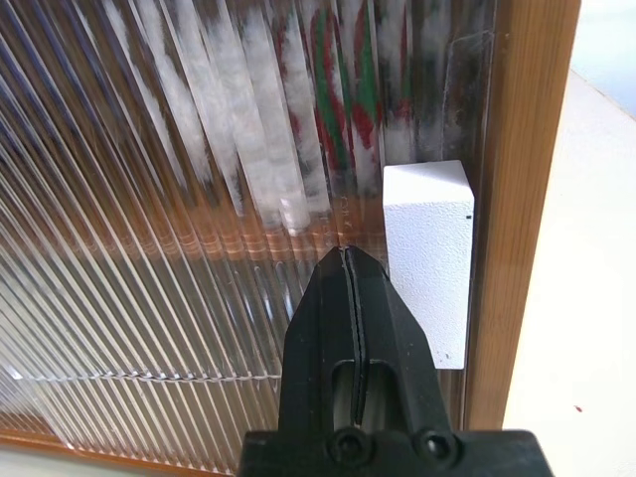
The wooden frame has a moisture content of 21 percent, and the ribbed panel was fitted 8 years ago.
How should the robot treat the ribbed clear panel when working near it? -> Move slowly and avoid pressing hard on it, since it may scratch or crack.
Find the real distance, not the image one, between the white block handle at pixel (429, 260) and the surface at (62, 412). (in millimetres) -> 190
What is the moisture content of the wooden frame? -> The wooden frame's moisture content is 21 percent.
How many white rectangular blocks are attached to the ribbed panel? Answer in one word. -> One
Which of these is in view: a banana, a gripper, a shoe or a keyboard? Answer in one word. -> Gripper
